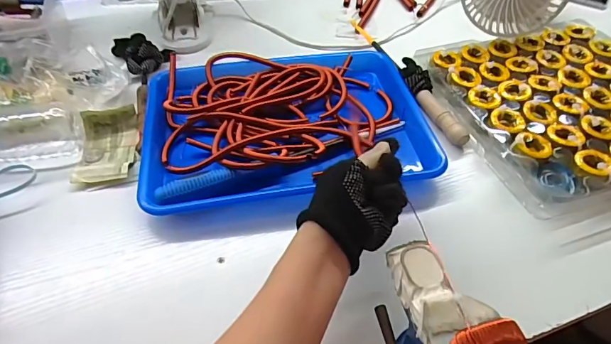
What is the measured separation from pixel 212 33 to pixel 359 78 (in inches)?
10.40

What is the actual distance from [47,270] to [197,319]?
15.2 centimetres

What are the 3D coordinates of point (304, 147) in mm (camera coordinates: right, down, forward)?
(-1, -28, 493)

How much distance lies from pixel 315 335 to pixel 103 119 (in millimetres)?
391

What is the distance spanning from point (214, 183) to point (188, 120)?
0.125 meters

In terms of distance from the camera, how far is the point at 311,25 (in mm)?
731

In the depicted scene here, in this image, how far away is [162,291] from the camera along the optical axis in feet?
1.313

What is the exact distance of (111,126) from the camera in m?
0.538

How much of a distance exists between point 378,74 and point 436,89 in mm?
85

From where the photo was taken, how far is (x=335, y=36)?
27.90 inches

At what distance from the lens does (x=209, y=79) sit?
579mm

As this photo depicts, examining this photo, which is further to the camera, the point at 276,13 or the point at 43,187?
the point at 276,13

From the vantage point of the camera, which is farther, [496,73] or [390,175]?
[496,73]

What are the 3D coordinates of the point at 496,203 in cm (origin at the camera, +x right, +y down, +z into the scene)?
(21.5, 3.6, 47.9)

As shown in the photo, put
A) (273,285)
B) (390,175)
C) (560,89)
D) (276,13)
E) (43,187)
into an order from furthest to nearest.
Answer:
1. (276,13)
2. (560,89)
3. (43,187)
4. (390,175)
5. (273,285)

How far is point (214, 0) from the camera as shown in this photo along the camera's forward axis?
2.475 ft

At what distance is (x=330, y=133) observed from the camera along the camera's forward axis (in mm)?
521

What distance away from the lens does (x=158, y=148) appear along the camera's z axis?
0.502 metres

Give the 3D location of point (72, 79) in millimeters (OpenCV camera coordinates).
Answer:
(-313, -123, 570)

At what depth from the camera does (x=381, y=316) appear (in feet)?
1.107

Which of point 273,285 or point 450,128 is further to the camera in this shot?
point 450,128

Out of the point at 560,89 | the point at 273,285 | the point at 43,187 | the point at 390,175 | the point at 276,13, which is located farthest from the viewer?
the point at 276,13

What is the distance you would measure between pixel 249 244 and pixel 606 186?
371mm
